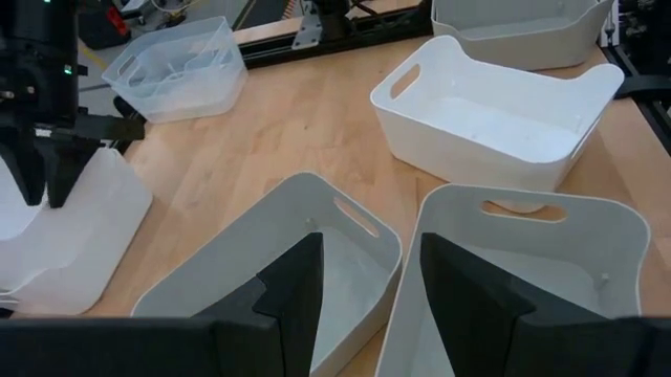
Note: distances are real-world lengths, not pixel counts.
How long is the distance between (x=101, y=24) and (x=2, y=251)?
13.458 feet

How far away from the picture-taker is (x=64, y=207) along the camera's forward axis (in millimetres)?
345

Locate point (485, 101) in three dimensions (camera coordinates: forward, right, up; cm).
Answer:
(39.7, 17.3, 10.7)

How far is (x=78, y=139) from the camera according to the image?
31.4cm

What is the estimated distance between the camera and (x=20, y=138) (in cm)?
30.9

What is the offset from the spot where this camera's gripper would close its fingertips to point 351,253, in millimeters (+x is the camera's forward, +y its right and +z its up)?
(225, 3, -42)

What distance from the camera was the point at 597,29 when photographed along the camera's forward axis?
1.263 feet

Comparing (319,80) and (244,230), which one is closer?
(244,230)

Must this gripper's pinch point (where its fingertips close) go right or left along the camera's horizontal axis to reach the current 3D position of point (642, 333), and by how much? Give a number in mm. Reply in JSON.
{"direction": "right", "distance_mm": 21}

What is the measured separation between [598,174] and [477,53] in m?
0.196

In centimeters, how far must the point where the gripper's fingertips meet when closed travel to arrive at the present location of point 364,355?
19.9

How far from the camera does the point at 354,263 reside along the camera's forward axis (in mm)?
327

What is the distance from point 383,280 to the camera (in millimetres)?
308

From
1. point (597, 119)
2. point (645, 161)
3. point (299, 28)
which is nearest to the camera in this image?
point (597, 119)

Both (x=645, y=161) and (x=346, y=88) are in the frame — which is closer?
(x=645, y=161)

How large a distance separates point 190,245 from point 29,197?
0.157 m

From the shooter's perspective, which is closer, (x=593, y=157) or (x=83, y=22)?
(x=593, y=157)

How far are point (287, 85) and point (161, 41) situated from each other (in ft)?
0.835

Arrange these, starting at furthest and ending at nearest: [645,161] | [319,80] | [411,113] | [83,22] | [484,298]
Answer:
[83,22]
[319,80]
[411,113]
[645,161]
[484,298]

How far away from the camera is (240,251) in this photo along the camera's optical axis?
316 millimetres

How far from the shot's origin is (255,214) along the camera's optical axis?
1.007 feet

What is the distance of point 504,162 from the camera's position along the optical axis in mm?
272

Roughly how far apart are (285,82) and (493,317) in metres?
0.568

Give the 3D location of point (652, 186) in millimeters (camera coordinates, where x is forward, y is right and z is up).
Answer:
(297, 278, 4)

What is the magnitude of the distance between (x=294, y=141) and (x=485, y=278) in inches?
16.52

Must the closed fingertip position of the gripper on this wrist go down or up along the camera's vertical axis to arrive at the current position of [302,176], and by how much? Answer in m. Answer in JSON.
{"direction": "up", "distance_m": 0.033}

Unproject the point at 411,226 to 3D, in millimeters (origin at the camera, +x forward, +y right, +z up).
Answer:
(337, 72, -35)
